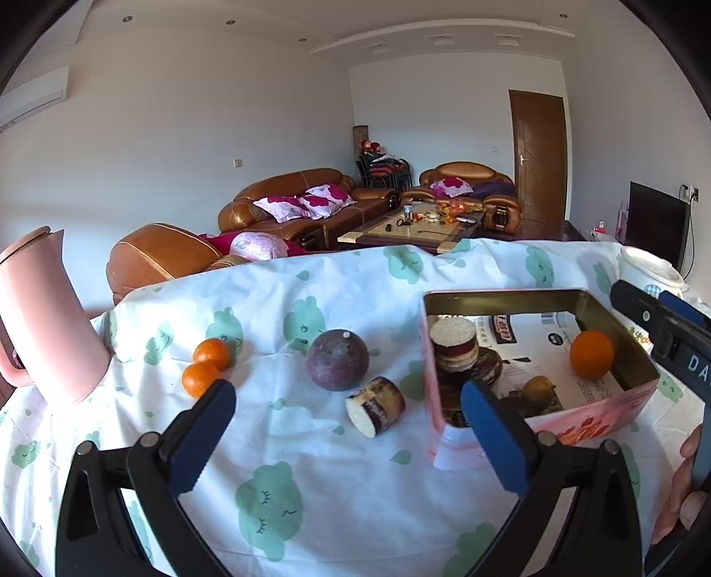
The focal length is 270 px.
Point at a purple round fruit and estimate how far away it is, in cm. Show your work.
Pixel: (337, 360)
Edge pixels: (306, 360), (369, 360)
Size in the image = 369 - 306 = 63 px
True size ~ 4.8 cm
Distance from the camera = focal length * true size / size in the image = 270 * 4.8 / 63 = 20.6 cm
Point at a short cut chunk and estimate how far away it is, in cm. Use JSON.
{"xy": [376, 406], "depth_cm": 16.1}
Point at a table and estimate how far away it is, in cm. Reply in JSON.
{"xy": [310, 452], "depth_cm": 16.3}
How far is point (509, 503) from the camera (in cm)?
10.7
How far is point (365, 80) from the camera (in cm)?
341.0
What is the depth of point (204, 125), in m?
1.912
